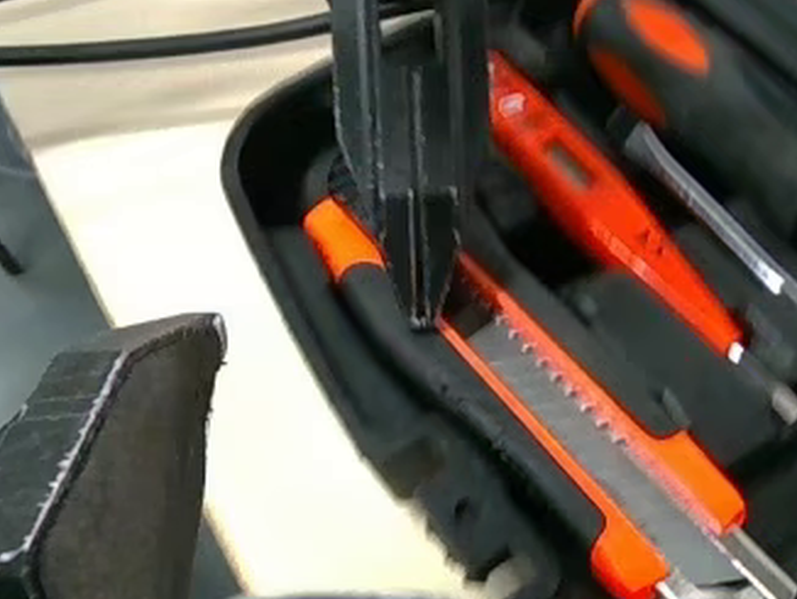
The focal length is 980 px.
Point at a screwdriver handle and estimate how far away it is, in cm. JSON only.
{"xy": [673, 67], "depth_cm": 24.2}
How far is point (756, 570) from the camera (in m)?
0.176
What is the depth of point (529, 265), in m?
0.228
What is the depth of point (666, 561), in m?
0.175
